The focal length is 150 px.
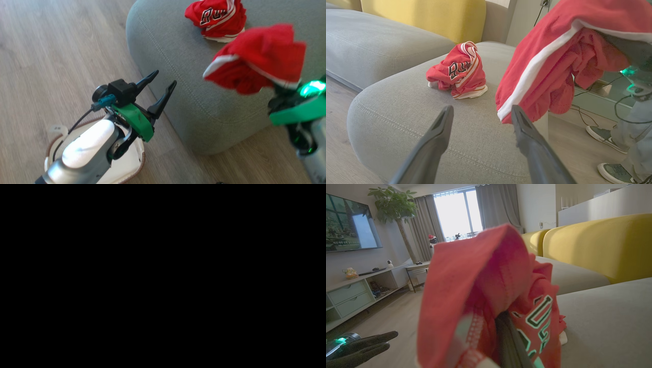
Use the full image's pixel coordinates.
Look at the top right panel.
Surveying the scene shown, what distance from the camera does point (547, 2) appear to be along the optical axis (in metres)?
1.236

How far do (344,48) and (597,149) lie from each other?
150.7 cm

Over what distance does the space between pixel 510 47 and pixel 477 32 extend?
298 millimetres

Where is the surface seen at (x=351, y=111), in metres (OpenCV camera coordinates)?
(-0.364, 0.050, 0.367)

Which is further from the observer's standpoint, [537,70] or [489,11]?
[489,11]

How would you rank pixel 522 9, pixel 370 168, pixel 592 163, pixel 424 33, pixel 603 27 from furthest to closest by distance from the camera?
pixel 522 9 → pixel 424 33 → pixel 592 163 → pixel 370 168 → pixel 603 27

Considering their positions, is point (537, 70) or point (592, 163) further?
point (592, 163)

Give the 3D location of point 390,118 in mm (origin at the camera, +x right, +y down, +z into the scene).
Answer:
(-231, 63, 335)

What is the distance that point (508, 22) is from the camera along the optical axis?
4.339 feet

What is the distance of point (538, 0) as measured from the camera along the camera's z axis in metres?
1.252

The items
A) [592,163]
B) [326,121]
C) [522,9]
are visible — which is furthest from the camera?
[522,9]

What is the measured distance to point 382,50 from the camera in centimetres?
63.9

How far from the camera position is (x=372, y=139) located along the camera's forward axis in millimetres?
340

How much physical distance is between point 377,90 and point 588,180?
3.119 feet

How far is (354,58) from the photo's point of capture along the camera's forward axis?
65.1 cm

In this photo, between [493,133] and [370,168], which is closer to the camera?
[493,133]

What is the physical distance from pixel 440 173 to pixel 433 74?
21.3 centimetres

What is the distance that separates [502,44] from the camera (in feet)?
3.629

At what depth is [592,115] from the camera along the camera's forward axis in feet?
4.132

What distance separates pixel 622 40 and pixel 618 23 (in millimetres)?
21

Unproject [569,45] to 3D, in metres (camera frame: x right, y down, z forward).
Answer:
(0.081, -0.047, 0.148)

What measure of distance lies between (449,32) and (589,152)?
119.7cm

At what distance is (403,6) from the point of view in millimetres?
1090
